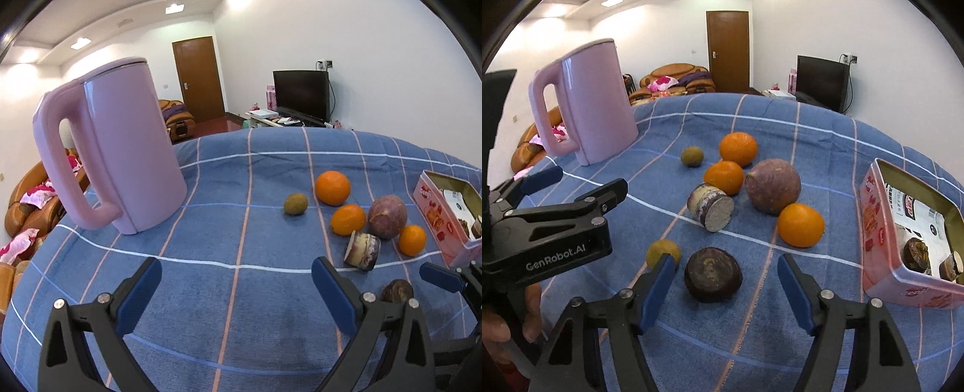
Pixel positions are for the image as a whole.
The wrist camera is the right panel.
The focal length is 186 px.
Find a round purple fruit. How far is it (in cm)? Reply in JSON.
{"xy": [772, 186], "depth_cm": 14.3}
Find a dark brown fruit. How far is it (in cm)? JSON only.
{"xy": [713, 274], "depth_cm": 11.1}
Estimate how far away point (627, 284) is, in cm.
12.4
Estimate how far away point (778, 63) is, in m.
2.098
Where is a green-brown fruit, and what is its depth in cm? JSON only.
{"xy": [692, 156], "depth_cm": 21.8}
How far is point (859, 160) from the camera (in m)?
0.196
